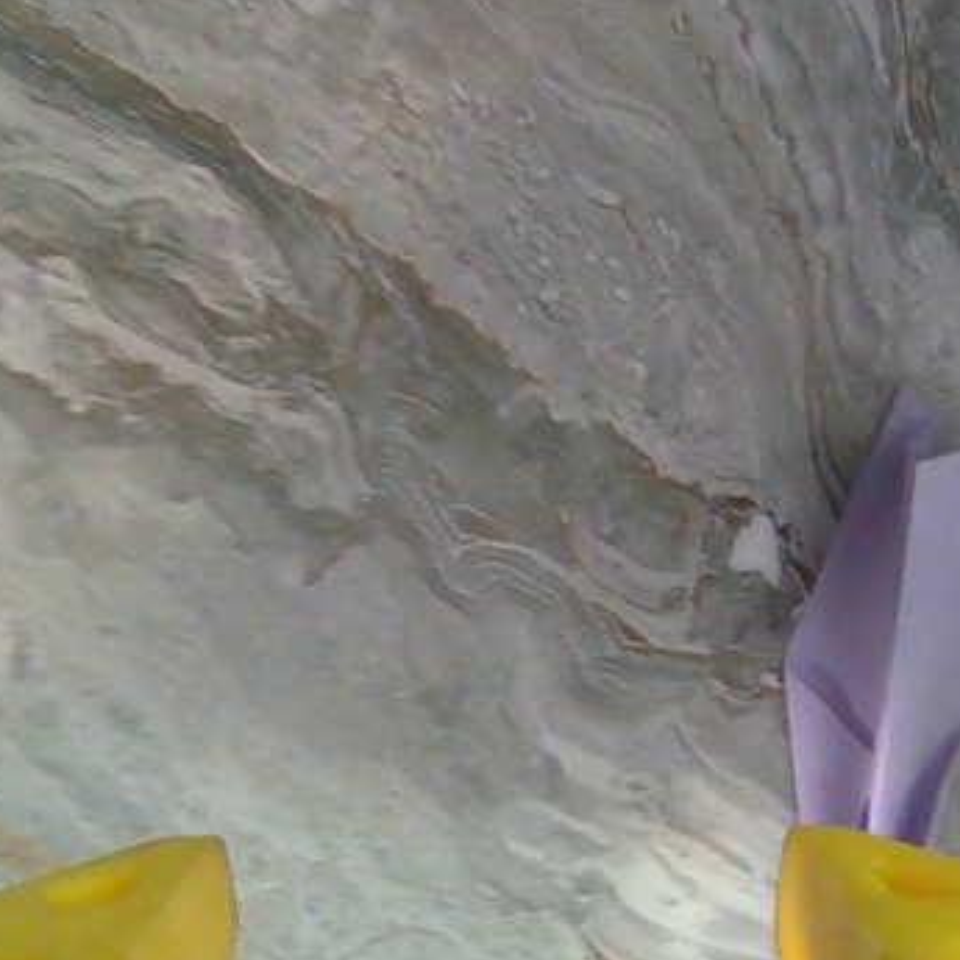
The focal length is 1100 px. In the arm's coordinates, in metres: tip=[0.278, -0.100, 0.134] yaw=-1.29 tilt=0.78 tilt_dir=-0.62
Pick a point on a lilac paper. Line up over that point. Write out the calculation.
Lilac paper: at (894, 630)
Spot straight below the gripper: (73, 686)
Error right in the picture ≈ 0.200 m
Error up in the picture ≈ -0.004 m
Picture right, in the arm's axes = (cos(yaw), sin(yaw)) = (cos(-1.29), sin(-1.29)) = (0.277, -0.961)
Picture up, in the arm's axes = (-sin(yaw), cos(yaw)) = (0.961, 0.277)
Move = error right × picture right + error up × picture up = 0.200 × (0.277, -0.961) + (-0.004) × (0.961, 0.277) = (0.052, -0.193) m
Target = tip + move = (0.278, -0.100) + (0.052, -0.193) = (0.330, -0.293) m
Length of the move = √(0.052² + (-0.193)²) = 0.200 m
Already lined up (within 0.02 m)? 0.200 ≥ 0.02, so no
